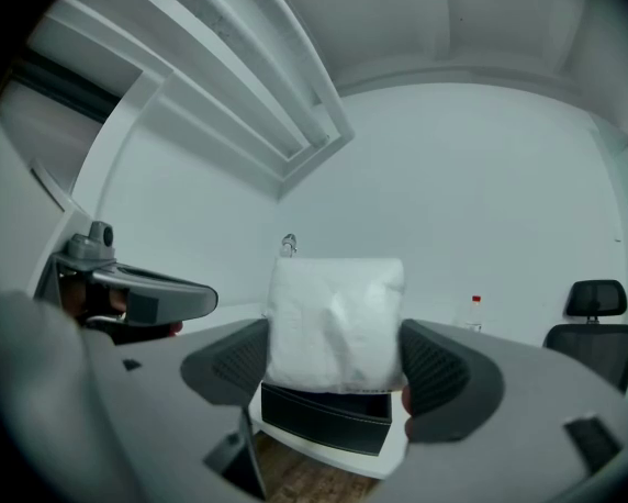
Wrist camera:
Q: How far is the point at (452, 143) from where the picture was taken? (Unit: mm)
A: 590 mm.
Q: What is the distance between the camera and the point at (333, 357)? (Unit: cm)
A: 8 cm.
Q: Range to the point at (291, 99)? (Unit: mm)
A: 687 mm.
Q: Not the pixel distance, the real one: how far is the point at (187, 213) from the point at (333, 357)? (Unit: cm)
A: 88 cm.
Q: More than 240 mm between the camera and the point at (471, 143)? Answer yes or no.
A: Yes.
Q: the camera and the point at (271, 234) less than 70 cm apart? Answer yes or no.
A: No.
